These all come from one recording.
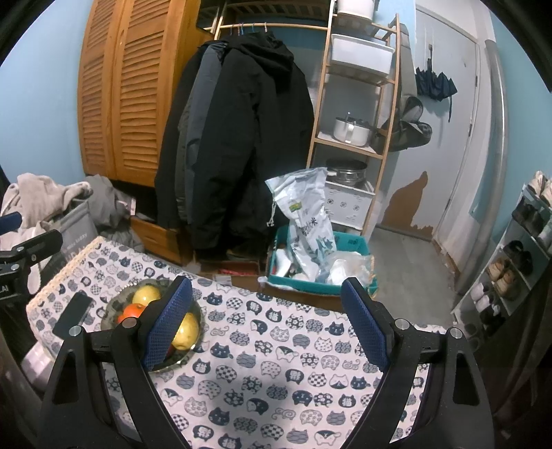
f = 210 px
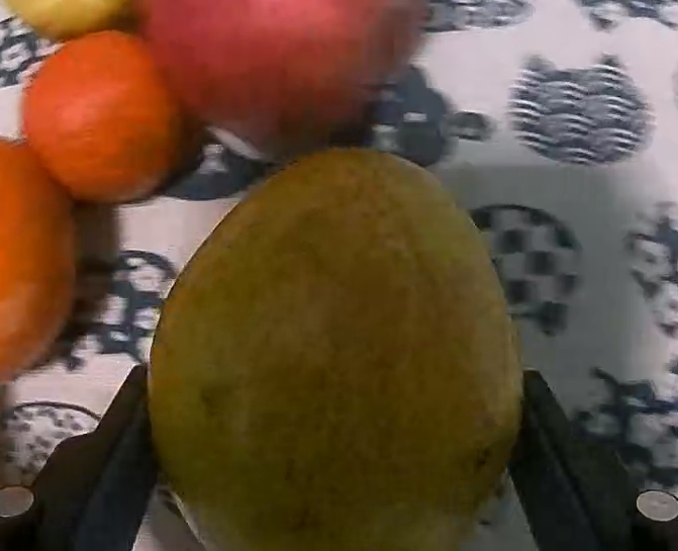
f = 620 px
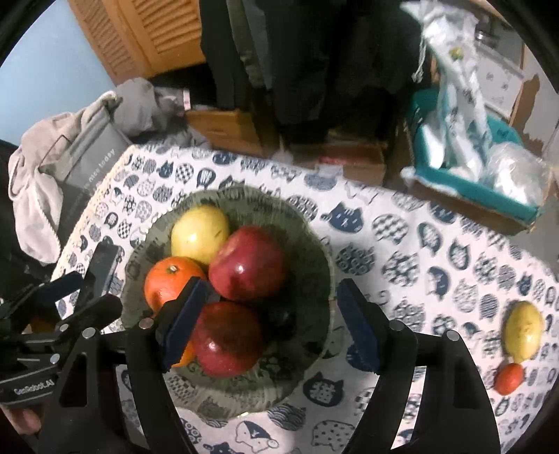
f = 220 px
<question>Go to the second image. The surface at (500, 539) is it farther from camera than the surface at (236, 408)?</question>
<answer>Yes.</answer>
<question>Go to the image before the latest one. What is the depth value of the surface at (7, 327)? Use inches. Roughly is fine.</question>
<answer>5 inches.</answer>
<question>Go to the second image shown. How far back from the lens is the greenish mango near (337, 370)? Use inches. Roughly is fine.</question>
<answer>3 inches.</answer>
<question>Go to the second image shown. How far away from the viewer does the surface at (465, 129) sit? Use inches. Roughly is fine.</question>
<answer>6 inches.</answer>
